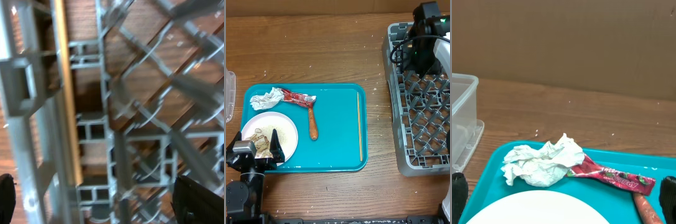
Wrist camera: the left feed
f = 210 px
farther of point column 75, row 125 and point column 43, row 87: Point column 75, row 125
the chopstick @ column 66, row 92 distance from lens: 175 millimetres
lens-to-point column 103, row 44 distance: 184 millimetres
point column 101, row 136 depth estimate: 201 millimetres
